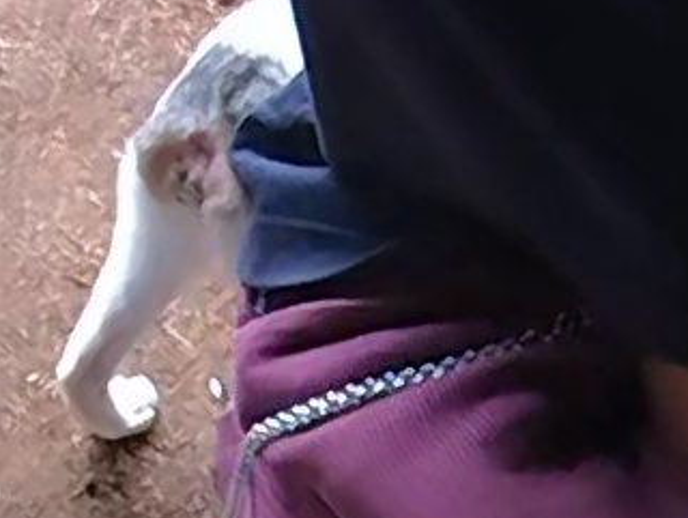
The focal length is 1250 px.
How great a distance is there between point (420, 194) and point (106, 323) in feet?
1.016

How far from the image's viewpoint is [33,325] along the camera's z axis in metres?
0.748

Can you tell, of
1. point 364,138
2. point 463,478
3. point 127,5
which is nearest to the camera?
point 463,478

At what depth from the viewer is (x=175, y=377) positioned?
749 millimetres

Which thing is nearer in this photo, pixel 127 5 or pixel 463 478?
pixel 463 478

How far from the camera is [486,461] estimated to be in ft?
1.099

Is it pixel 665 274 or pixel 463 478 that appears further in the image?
pixel 463 478

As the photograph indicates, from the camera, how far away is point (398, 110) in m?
0.342

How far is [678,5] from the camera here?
243 millimetres

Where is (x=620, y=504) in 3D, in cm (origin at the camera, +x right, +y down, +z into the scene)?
(7.1, 6.3, 33.7)

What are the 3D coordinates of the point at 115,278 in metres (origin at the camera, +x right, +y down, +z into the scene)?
(-0.112, 0.010, 0.603)

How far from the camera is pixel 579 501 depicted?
0.333 metres

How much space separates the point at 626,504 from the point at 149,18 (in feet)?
2.094

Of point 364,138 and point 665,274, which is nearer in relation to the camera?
point 665,274

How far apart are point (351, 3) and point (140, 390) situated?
44.6cm

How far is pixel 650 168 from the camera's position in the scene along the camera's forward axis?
0.267 m

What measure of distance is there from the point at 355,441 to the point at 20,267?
0.472 m

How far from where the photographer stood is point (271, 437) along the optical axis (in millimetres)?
373

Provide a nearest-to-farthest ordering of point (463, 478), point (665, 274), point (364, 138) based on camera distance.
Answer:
point (665, 274)
point (463, 478)
point (364, 138)

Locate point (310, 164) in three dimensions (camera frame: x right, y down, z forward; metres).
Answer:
(-0.011, -0.031, 0.404)

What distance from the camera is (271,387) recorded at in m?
0.376

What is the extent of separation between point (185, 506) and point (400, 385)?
380 mm

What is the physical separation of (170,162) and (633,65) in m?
0.318
